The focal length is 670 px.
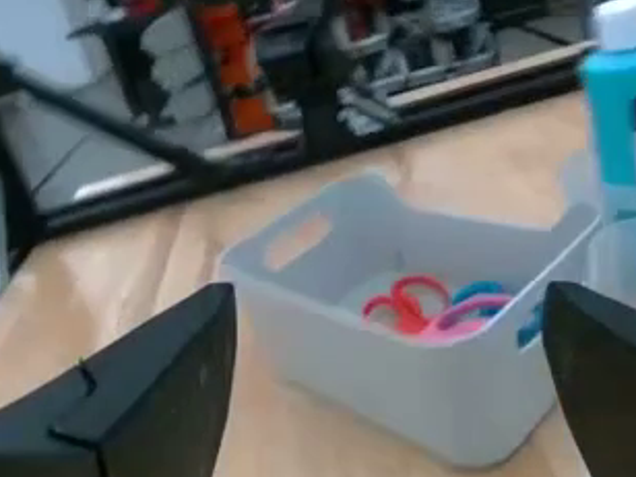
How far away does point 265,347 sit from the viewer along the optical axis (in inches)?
17.92

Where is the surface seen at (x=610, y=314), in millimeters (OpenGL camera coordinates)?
(40, -10, -91)

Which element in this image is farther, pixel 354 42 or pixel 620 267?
pixel 354 42

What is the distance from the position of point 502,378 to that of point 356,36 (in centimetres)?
215.4

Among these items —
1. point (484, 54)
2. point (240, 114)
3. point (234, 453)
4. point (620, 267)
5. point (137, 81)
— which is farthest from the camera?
point (137, 81)

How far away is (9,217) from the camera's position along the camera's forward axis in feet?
2.432

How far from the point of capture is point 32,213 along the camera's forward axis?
0.756 metres

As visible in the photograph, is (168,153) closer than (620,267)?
No

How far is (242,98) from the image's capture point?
282.5cm

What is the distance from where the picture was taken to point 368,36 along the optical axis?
2304 millimetres

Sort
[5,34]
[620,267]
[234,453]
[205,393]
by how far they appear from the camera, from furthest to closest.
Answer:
[5,34] → [234,453] → [620,267] → [205,393]

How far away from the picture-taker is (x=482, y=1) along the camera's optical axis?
2.234 meters

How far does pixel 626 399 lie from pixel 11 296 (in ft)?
2.211

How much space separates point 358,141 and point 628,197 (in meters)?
0.421

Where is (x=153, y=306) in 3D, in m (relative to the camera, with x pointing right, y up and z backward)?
(-0.135, -0.056, -0.559)

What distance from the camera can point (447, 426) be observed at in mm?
306

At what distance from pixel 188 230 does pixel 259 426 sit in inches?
13.16

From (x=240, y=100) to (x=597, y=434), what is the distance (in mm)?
2807

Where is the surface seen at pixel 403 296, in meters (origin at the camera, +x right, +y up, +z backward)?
(0.057, -0.037, -0.443)

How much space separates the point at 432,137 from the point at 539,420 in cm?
44.4

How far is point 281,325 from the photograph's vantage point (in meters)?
0.372

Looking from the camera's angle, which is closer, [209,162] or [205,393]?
[205,393]

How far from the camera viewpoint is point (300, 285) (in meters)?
0.453
